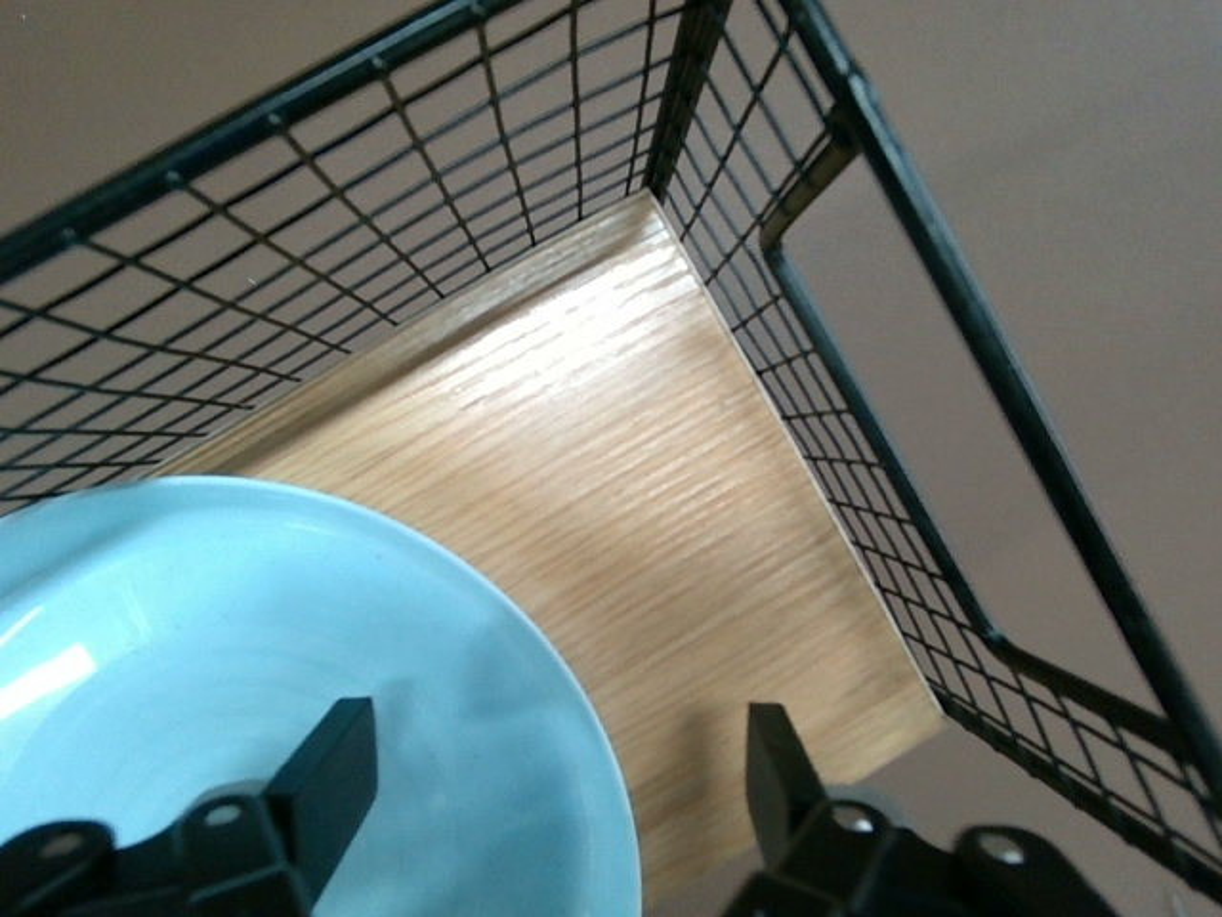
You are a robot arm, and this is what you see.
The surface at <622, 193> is 6.2 inches above the table.
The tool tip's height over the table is 6.9 inches.
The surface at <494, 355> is 6.2 inches above the table.
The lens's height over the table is 13.3 inches.
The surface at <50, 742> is 6.5 inches above the table.
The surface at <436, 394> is 6.2 inches above the table.
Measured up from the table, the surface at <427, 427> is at 6.2 inches.
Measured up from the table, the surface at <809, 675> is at 6.3 inches.
